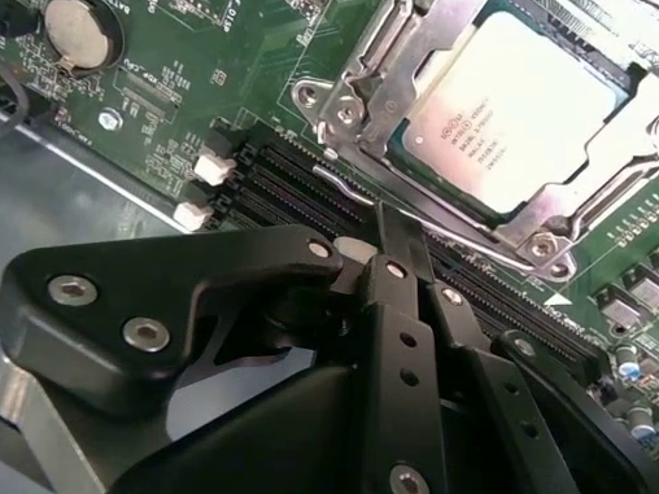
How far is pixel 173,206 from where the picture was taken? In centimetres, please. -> 18.8
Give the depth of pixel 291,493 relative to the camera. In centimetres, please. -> 6.3
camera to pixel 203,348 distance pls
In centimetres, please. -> 9.5
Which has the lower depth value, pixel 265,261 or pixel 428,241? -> pixel 265,261
